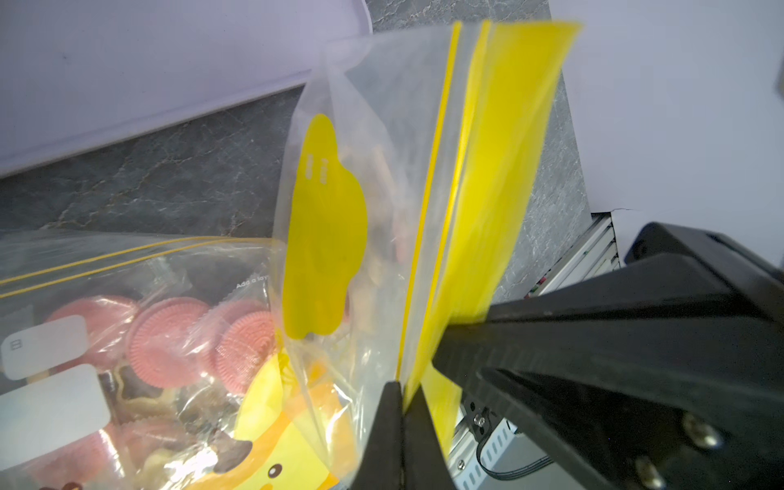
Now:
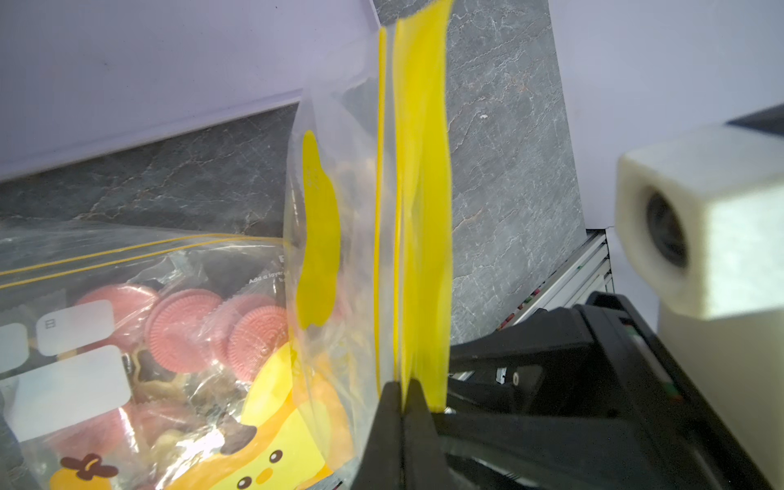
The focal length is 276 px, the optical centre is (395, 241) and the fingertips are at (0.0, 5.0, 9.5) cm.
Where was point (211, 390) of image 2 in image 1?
[200, 405]
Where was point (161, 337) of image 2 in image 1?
[143, 352]
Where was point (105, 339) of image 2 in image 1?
[79, 357]
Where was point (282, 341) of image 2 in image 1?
[275, 348]
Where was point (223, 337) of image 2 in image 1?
[211, 348]
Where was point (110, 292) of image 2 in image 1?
[84, 306]
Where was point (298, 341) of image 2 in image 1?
[291, 348]
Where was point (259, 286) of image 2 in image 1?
[248, 290]
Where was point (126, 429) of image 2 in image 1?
[110, 452]
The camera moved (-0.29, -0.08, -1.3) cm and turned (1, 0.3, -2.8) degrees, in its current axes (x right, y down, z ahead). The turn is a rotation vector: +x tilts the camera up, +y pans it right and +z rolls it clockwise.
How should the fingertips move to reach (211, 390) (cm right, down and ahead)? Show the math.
Same point in image 1: (200, 405)
Lens distortion: small
With the camera's turn undone = (200, 405) rotated by (-1, -0.3, 2.8) degrees = (188, 402)
Parallax in x = 188 - 211 = -23 px
Pixels from centre = 188 - 395 = -207 px
Depth = (focal length * move right - pixels from centre * move ahead) / parallax = (276 * (-0.29) - (-207) * (-1.3)) / (-23) = (-80.04 - 269.1) / (-23) = -349.14 / (-23) = 15.2 cm
Right of the camera ~ -10.2 cm
Down from the camera ~ 7.7 cm
From the fingertips = (right, down, depth) - fingertips = (-10.2, 7.7, 15.2) - (0.0, 5.0, 9.5) = (-10.2, 2.7, 5.7) cm
Between the fingers? no
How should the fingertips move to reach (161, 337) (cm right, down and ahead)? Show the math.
Same point in image 1: (143, 352)
Lens distortion: small
With the camera's turn undone = (143, 352) rotated by (-1, -0.3, 2.8) degrees = (133, 346)
Parallax in x = 133 - 161 = -28 px
Pixels from centre = 133 - 395 = -262 px
Depth = (focal length * move right - pixels from centre * move ahead) / parallax = (276 * (-0.29) - (-262) * (-1.3)) / (-28) = (-80.04 - 340.6) / (-28) = -420.64 / (-28) = 15.0 cm
Right of the camera ~ -12.7 cm
Down from the camera ~ 4.9 cm
From the fingertips = (right, down, depth) - fingertips = (-12.7, 4.9, 15.0) - (0.0, 5.0, 9.5) = (-12.7, -0.1, 5.5) cm
Between the fingers? no
